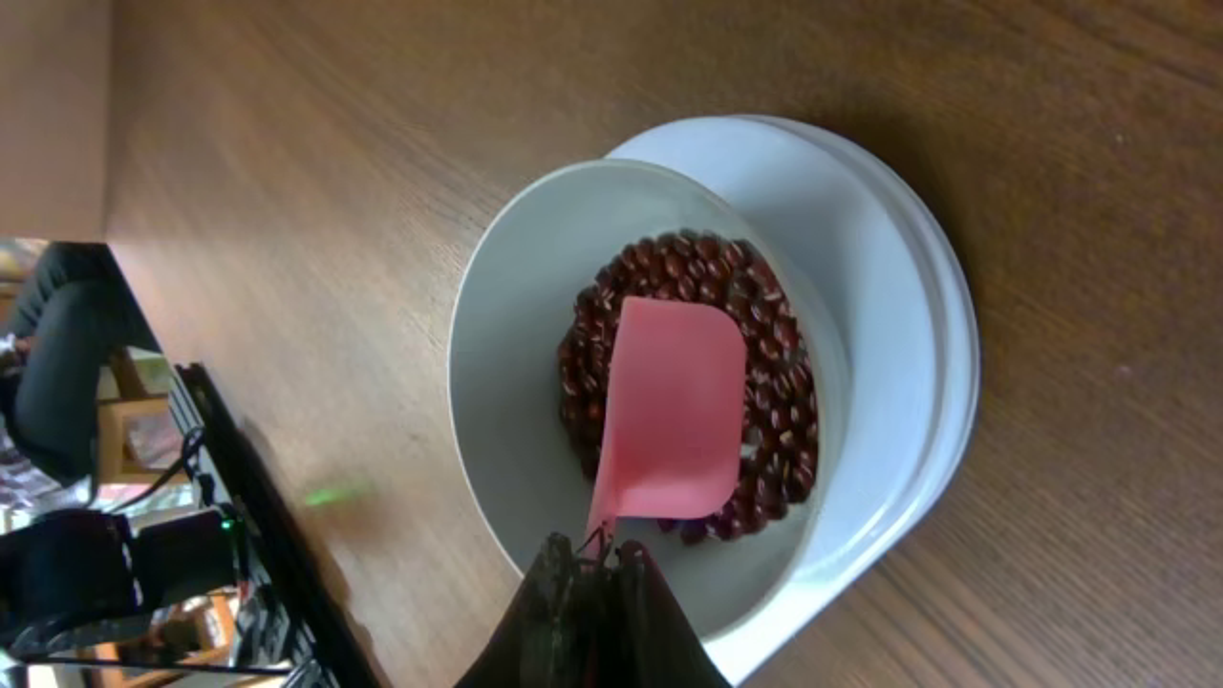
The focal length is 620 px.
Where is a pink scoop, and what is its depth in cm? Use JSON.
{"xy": [669, 461], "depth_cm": 11.6}
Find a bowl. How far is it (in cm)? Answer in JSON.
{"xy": [600, 203], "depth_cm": 17.0}
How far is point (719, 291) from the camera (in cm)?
17.3
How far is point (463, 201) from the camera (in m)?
0.317
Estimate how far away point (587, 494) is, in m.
0.204
